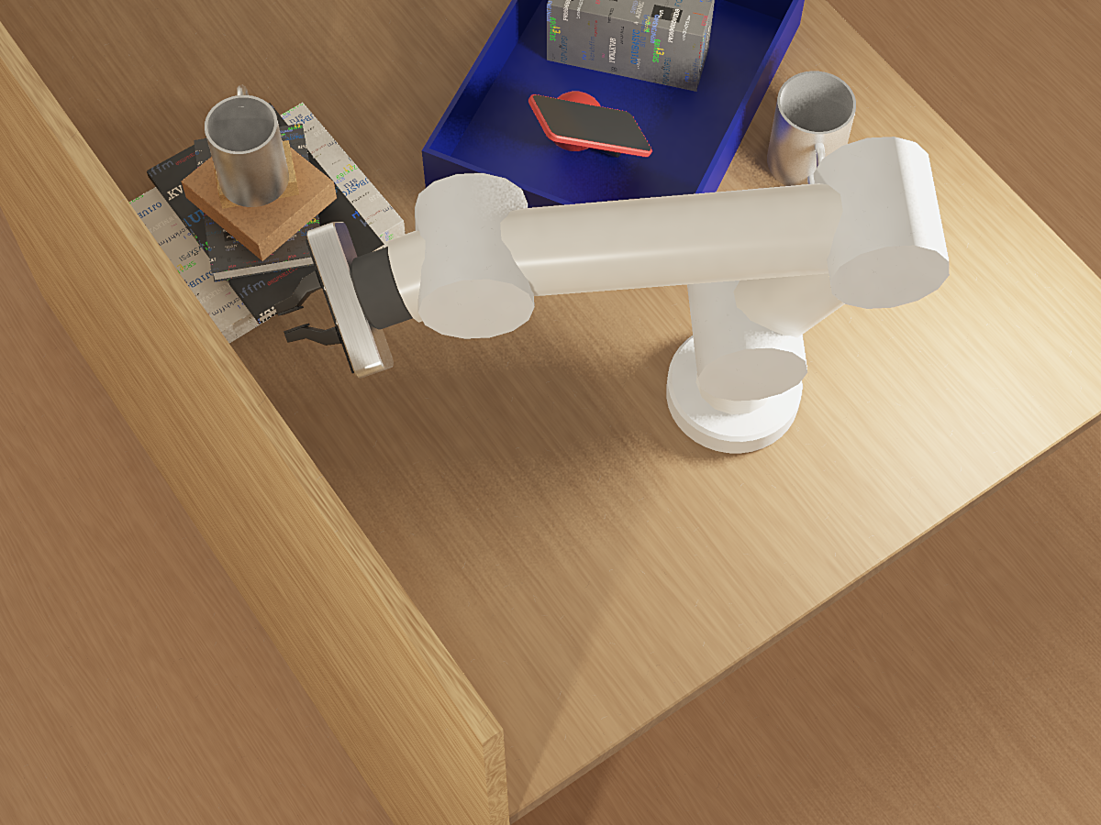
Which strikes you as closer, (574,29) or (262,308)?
(262,308)

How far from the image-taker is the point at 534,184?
2.05 meters

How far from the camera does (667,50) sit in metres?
2.06

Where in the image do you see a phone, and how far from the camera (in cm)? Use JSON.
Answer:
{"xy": [589, 126], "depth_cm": 197.6}

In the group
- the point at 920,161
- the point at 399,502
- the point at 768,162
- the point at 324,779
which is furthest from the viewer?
the point at 324,779

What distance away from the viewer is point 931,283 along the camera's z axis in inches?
64.54

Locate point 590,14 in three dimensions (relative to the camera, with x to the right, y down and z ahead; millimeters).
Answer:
(45, -449, 2043)

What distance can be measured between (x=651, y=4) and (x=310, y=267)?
0.49m

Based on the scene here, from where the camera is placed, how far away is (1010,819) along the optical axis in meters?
2.54

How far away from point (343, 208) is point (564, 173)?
0.26m

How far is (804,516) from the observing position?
6.124 ft

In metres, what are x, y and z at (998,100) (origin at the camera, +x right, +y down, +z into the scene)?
(0.770, -0.537, 3.121)

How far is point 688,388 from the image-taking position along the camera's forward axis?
6.222 feet

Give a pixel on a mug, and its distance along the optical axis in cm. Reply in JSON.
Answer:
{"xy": [809, 112], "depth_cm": 206.0}

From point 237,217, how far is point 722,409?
551 millimetres

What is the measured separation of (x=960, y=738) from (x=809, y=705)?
0.22 metres

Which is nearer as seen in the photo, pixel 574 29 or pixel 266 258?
pixel 266 258

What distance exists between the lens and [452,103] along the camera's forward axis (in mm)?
2018

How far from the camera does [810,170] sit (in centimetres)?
201.8
